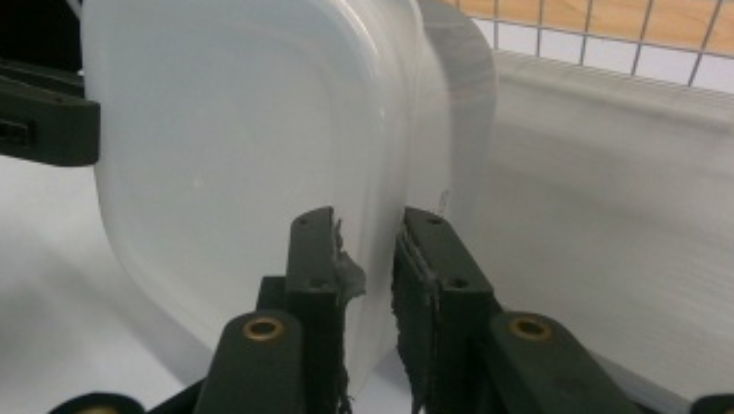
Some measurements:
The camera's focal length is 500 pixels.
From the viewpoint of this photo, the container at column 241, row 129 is fifteen centimetres away.
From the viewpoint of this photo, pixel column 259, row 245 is sixteen centimetres away.
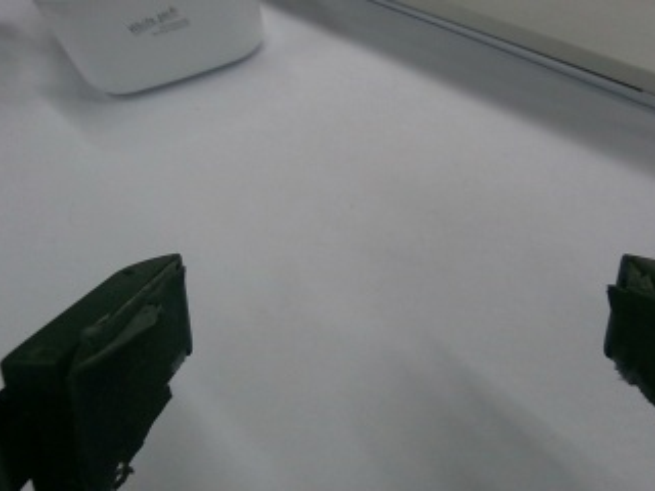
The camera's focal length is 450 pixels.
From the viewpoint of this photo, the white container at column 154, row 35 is twenty-three centimetres away.
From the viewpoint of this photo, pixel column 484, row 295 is fifteen centimetres away.
